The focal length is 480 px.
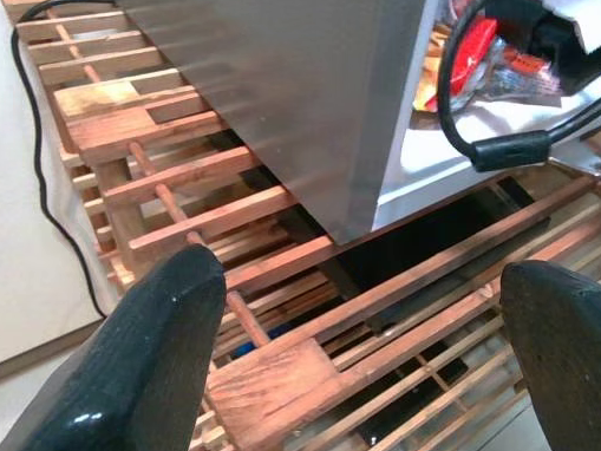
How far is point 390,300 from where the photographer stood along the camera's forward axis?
0.781ft

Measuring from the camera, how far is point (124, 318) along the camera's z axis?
70 millimetres

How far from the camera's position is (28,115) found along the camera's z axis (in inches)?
21.56

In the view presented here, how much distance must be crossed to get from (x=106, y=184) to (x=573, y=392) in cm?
30.4

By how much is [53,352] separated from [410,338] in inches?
31.73

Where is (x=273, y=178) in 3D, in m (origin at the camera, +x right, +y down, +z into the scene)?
(-0.017, -0.029, 0.306)

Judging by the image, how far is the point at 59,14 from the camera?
439 millimetres

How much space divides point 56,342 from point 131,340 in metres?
0.914

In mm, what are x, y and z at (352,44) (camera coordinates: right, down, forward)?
(19, -67, 177)

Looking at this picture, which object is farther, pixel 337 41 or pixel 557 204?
pixel 557 204

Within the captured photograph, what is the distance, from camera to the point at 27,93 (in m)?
0.523

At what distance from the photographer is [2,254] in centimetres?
66.1

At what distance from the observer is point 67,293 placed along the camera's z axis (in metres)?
0.786

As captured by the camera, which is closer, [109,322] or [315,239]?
[109,322]

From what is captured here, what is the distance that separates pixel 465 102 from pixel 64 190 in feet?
1.772

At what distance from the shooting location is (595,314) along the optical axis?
0.068m
